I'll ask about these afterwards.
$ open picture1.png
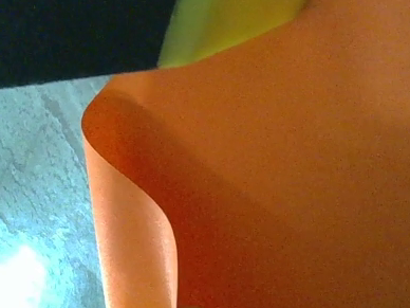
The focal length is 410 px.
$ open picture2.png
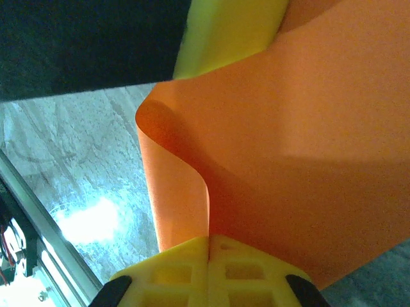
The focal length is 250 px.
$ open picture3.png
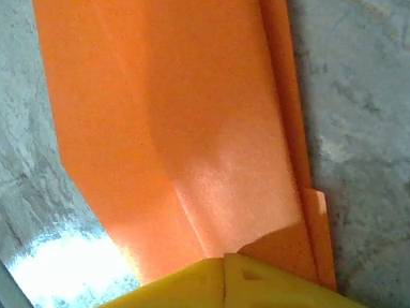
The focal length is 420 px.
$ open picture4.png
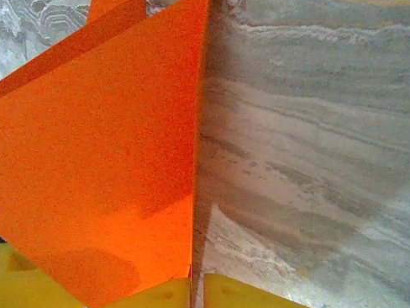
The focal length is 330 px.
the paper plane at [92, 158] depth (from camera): 10cm
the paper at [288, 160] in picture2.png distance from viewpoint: 8cm
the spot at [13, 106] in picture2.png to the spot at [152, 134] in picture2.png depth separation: 12cm
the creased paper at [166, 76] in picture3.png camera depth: 9cm
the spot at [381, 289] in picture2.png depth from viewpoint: 7cm
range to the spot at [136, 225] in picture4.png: 11cm
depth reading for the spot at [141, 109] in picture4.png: 9cm
